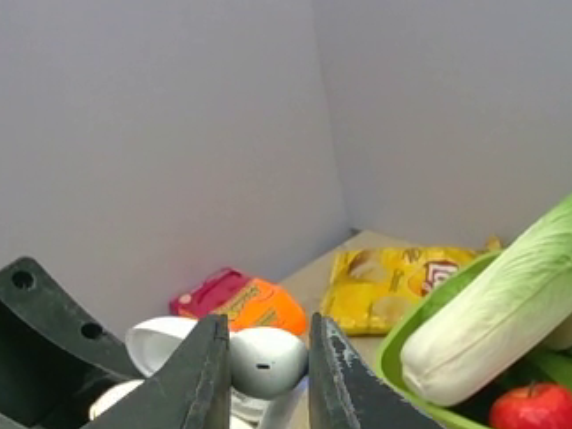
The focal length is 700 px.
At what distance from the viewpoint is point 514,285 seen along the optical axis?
588mm

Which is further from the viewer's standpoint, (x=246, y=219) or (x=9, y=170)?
(x=246, y=219)

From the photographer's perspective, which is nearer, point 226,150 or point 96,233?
point 96,233

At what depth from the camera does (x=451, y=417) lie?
0.57 m

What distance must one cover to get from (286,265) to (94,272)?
1.008 ft

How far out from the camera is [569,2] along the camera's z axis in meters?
0.69

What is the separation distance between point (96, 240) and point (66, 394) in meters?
0.63

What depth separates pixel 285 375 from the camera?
144mm

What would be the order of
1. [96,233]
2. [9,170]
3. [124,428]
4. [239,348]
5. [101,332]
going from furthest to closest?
[96,233], [9,170], [101,332], [239,348], [124,428]

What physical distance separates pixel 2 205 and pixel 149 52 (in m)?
0.25

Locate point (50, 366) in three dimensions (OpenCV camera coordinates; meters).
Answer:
(-0.080, 0.051, 0.232)

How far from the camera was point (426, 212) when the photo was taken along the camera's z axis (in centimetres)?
96.1

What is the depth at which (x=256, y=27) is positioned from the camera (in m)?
0.93

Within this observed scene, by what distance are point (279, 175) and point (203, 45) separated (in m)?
0.22

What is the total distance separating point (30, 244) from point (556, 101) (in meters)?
0.60

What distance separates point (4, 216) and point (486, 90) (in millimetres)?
562

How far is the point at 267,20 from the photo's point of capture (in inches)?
36.93

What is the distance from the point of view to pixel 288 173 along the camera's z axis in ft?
3.33

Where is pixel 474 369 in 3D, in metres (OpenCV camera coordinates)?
(0.154, 0.128, 0.567)

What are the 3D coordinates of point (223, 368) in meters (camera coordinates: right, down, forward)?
(-0.010, 0.025, 0.114)

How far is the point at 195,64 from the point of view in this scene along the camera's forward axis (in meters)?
0.88

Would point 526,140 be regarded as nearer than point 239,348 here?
No

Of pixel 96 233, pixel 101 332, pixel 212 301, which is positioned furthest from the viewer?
pixel 212 301
